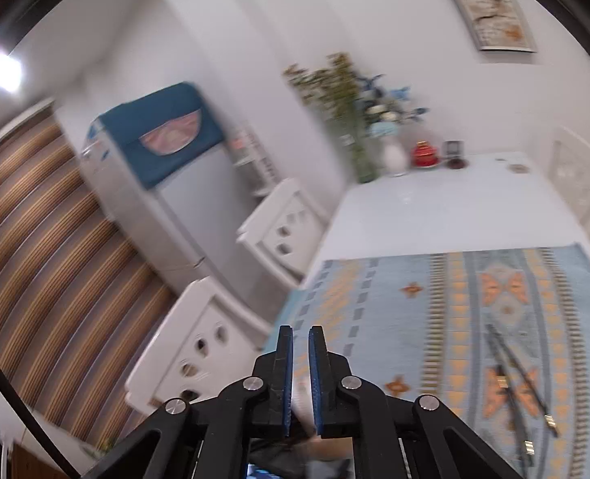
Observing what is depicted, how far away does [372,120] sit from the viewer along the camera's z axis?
84.0cm

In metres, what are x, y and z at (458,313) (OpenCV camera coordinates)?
(0.291, 0.122, 0.360)

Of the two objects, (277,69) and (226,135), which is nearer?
(277,69)

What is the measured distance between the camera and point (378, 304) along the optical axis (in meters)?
0.47

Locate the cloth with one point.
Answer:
(517, 389)

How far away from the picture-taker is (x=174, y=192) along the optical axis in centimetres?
98.1

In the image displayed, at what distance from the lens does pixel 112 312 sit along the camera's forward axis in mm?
1161

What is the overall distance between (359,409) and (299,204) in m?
0.87

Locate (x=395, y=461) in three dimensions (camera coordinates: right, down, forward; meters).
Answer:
(0.025, 0.052, 0.038)

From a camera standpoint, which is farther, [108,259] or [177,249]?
[108,259]

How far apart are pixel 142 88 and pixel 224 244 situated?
1166 mm

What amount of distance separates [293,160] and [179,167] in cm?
49.7

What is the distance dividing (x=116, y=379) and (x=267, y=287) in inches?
45.02

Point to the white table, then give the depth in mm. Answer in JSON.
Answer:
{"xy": [436, 214], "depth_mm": 616}

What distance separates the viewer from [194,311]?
53.9 centimetres

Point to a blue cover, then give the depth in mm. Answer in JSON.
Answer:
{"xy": [161, 173], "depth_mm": 912}

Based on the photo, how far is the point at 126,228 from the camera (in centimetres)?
114.1

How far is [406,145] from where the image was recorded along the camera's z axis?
90.0cm

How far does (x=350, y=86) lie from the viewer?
800 mm

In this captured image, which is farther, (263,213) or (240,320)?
(263,213)
